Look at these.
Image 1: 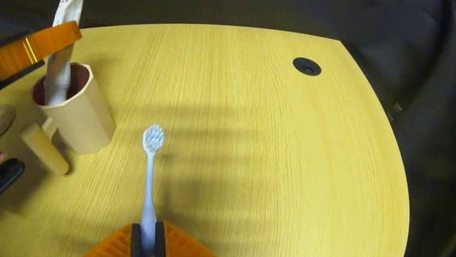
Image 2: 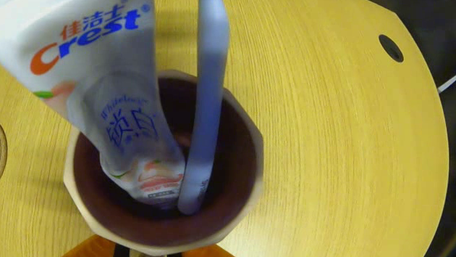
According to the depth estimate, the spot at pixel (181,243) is 7.9 centimetres from the camera.
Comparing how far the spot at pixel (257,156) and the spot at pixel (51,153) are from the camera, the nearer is the spot at pixel (257,156).
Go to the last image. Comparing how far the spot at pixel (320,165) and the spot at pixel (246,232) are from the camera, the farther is the spot at pixel (320,165).
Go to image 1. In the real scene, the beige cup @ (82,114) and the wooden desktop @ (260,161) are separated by 21.3 centimetres, point to point.
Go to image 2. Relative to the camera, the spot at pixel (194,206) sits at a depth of 11.3 centimetres.
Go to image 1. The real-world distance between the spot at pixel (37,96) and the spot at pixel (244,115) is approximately 26.9 centimetres.
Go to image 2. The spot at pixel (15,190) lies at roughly 14.2 centimetres from the camera.
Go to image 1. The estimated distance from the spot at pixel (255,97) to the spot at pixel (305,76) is 12.3 centimetres.
